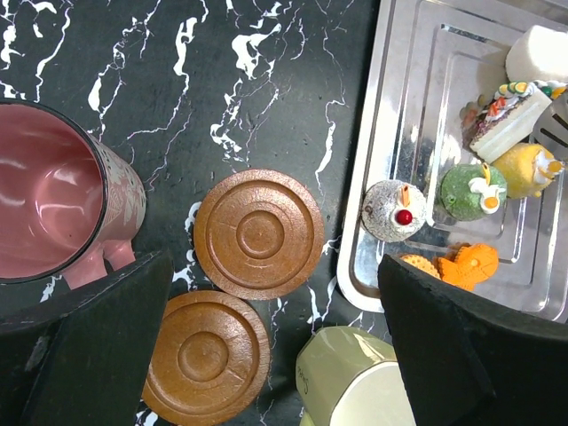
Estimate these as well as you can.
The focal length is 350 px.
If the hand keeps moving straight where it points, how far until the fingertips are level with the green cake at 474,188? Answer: Around 13.3 cm
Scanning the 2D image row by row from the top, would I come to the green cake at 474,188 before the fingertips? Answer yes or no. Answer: Yes
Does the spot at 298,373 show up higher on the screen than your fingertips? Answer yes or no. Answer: No
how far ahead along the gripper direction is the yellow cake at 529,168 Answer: Around 16.1 cm
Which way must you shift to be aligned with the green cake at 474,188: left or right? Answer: Right
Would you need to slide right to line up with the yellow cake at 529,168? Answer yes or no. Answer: Yes
